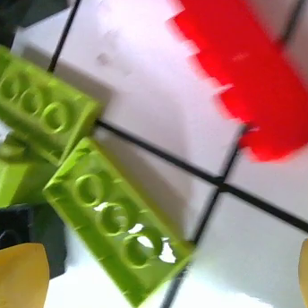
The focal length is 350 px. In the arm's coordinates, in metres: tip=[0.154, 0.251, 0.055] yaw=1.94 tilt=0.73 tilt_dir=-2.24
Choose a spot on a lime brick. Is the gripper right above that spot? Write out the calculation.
Lime brick: at (117, 220)
Going straight down, the gripper lands at: (219, 236)
Offset right in the image ≈ -0.041 m
Offset up in the image ≈ 0.005 m
Image right, in the arm's axes = (cos(yaw), sin(yaw)) = (cos(1.94), sin(1.94)) = (-0.361, 0.933)
Image up, in the arm's axes = (-sin(yaw), cos(yaw)) = (-0.933, -0.361)
Move = offset right × image right + offset up × image up = -0.041 × (-0.361, 0.933) + 0.005 × (-0.933, -0.361) = (0.010, -0.040) m
Goal = tip + move = (0.154, 0.251) + (0.010, -0.040) = (0.164, 0.211) m
Length of the move = √(0.010² + (-0.040)²) = 0.041 m
Lined up (within 0.02 m)? 0.041 ≥ 0.02, so no
